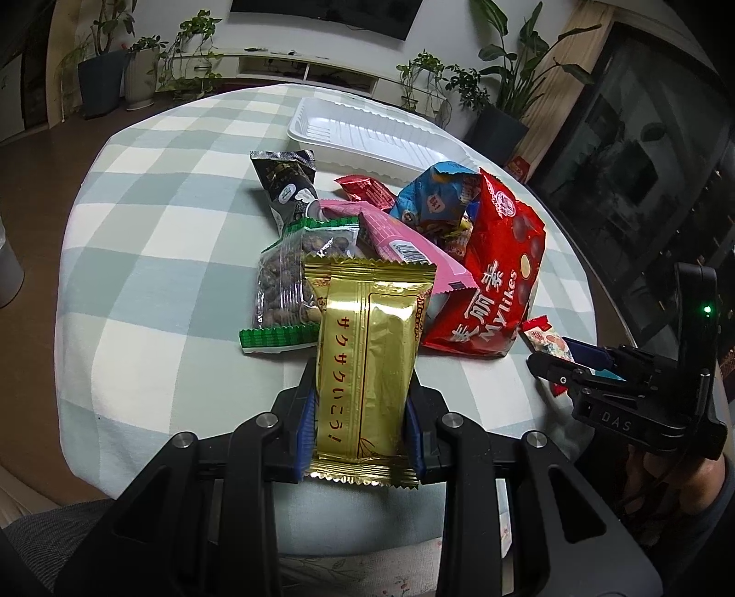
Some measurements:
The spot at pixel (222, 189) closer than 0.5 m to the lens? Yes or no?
yes
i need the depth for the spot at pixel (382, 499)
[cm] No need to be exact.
11 cm
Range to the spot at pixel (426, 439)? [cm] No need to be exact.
7 cm
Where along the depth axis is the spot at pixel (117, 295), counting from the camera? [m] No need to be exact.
0.13 m
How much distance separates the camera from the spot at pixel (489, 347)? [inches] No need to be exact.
7 in
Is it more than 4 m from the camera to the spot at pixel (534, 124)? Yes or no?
no
